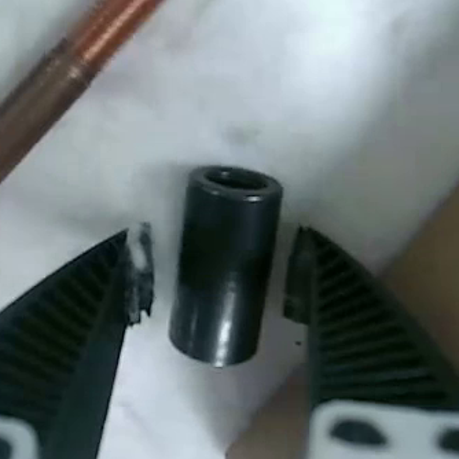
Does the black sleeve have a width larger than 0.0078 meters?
yes
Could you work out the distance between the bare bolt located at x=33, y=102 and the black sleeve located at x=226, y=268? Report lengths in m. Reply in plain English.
The distance from the bare bolt to the black sleeve is 0.05 meters.
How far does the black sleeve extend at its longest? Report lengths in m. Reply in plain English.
The physical length of the black sleeve comes to roughly 0.04 meters.
